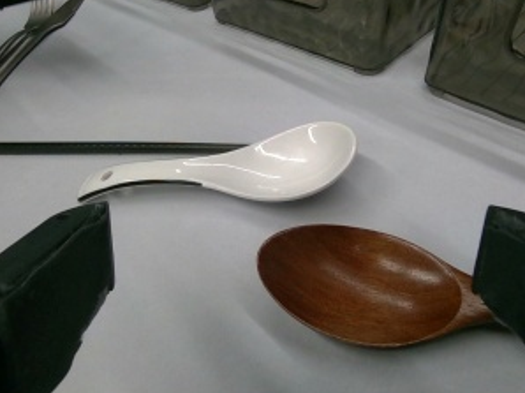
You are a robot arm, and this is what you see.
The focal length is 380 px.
(1) Could you work out how the white ceramic spoon @ (x=233, y=164) must move to reach the brown wooden spoon @ (x=360, y=284), in terms of the camera's left/right, up/down and forward/back? Measure in cm.
Solution: right 4.4, then down 4.2, then back 4.6
(2) Please say whether the brown wooden spoon @ (x=360, y=284) is too wide for gripper fingers that open to 9 centimetres.
Solution: nope
